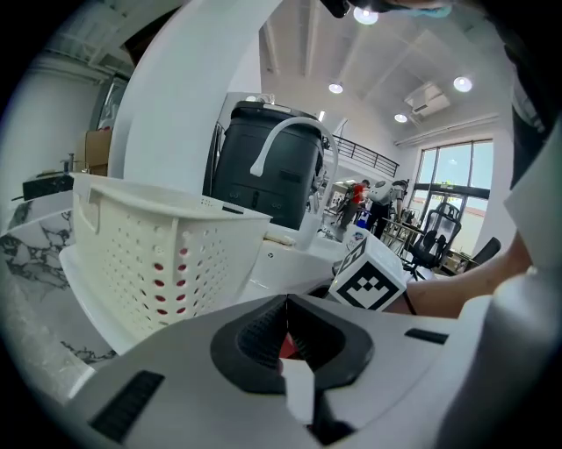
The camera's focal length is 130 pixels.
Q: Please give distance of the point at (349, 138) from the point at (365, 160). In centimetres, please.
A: 114.6cm
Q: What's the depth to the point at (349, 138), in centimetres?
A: 460.4cm
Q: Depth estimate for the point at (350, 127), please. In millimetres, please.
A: 4383mm
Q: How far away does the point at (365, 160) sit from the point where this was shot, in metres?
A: 4.803m
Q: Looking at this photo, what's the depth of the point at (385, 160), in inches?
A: 182.4in
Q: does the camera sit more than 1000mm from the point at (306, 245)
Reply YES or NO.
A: NO
